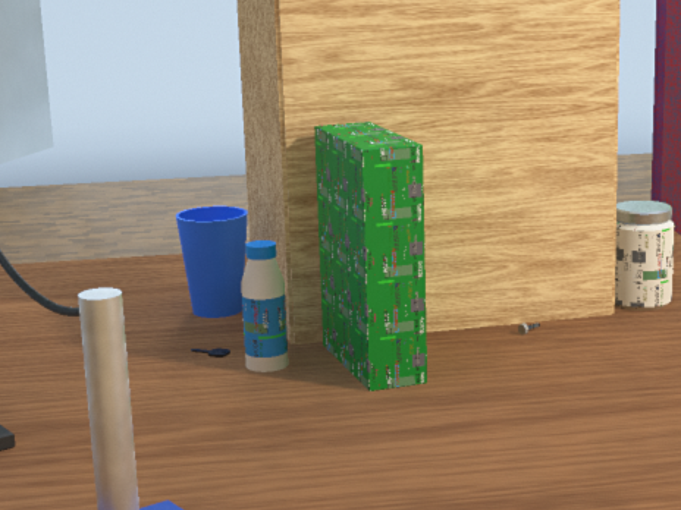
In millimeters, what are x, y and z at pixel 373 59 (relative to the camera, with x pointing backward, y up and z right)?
(-1442, 199, 34)

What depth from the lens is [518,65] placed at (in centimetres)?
147.3

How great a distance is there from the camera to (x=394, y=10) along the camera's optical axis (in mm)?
1434

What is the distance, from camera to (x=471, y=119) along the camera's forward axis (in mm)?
1477

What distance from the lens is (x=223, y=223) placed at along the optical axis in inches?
61.77

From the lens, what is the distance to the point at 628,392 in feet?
4.327

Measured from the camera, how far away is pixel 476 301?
1.526 metres

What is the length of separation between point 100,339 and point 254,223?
76.3 centimetres

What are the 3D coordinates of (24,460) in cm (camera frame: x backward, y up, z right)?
(-121.1, -17.6, -27.0)

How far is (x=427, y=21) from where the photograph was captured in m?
1.443

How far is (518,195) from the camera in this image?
150.7 centimetres

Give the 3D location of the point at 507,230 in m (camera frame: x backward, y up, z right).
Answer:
(-1.514, 0.026, 0.179)

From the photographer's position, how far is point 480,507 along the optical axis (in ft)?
3.549
